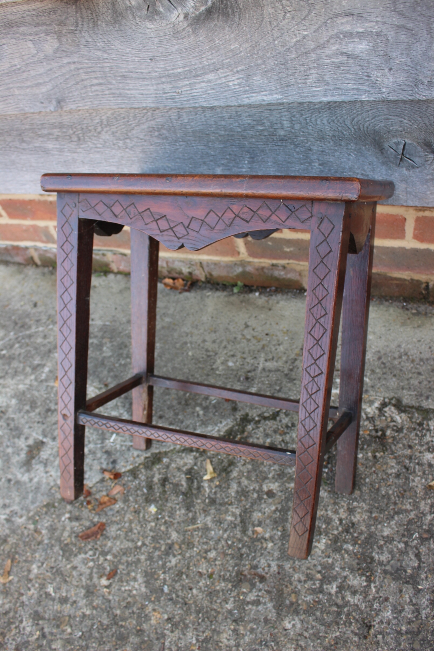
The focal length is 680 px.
[request] Depth reading at the surface at column 416, row 388?
[reply] 1198 millimeters.
[request] In this image, is the stool leg at column 317, row 366 over 500 millimeters away from the camera? (yes/no)
[reply] Yes.
[request] Is the surface at column 298, row 30 further back in the scene than the surface at column 308, row 197? (yes/no)
[reply] Yes.
[request] What is the direct line distance between the surface at column 308, row 197 and the rectangular table top at column 223, row 186?
[reply] 109 millimeters.
